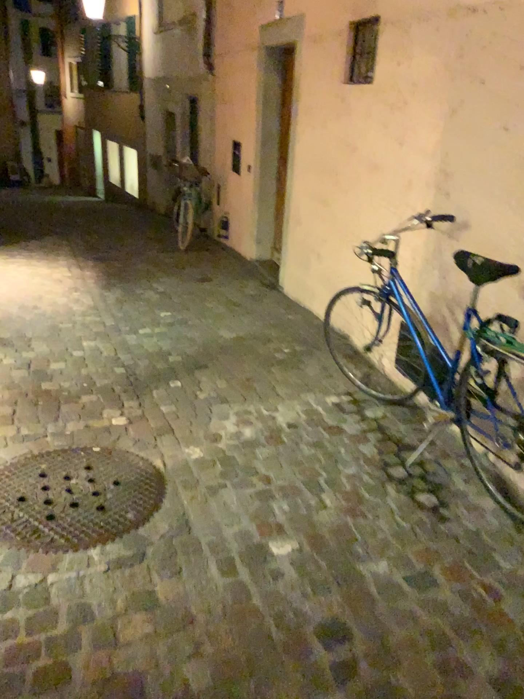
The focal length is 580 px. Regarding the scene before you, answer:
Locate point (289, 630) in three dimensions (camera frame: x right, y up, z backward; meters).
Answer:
(0.08, -0.81, -1.63)

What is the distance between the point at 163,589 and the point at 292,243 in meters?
3.60

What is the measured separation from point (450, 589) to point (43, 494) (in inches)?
58.8

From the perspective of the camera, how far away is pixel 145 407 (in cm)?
300

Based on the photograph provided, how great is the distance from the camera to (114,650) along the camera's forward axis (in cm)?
153

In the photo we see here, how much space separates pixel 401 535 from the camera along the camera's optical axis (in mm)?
2066

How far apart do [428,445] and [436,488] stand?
363 mm

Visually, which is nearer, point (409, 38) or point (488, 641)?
point (488, 641)

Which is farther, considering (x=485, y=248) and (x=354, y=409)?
(x=354, y=409)

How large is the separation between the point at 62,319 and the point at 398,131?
8.66 ft

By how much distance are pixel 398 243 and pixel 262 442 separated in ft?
3.86

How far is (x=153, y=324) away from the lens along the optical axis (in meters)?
4.26

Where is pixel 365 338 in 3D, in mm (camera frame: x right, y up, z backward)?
(619, 19, -3432)

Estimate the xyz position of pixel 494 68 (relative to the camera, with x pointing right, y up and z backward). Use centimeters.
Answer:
(96, 113, -240)

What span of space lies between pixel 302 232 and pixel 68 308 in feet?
6.43

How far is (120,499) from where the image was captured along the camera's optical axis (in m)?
2.21

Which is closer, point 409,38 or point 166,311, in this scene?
point 409,38

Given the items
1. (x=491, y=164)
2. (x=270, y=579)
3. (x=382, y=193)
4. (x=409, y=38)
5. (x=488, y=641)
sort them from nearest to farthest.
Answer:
(x=488, y=641)
(x=270, y=579)
(x=491, y=164)
(x=409, y=38)
(x=382, y=193)

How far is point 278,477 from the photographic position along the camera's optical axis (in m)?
2.38

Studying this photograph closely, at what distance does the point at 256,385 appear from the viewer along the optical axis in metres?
3.33

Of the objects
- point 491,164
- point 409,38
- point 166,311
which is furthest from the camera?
point 166,311

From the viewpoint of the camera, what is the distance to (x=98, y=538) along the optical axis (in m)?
1.99

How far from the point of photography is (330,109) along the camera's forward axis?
14.0ft
